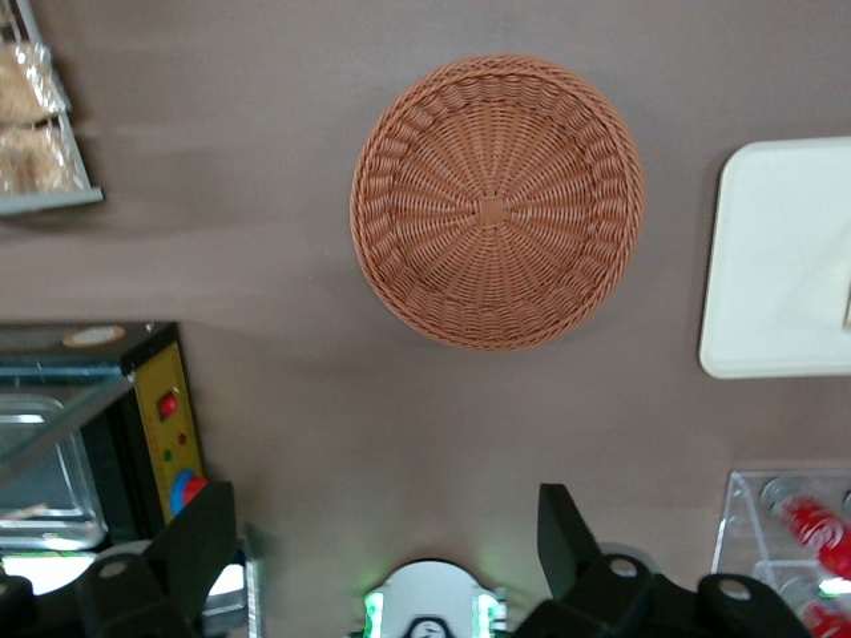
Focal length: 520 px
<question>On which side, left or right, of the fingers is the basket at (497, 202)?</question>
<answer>right</answer>
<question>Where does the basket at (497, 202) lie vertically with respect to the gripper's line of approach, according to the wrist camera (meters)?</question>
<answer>up: 0.118</answer>
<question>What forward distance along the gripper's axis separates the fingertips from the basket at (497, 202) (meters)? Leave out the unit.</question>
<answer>0.415</answer>
